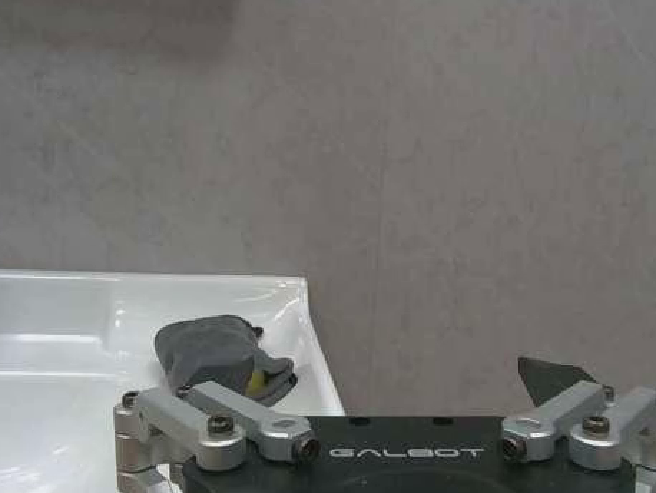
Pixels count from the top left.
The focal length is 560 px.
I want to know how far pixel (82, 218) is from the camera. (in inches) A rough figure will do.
26in
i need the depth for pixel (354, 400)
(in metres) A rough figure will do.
0.73m
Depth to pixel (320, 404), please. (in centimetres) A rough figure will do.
43cm
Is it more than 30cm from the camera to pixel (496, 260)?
yes
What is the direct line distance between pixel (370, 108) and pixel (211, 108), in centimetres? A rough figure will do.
19cm
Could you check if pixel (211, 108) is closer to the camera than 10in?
no
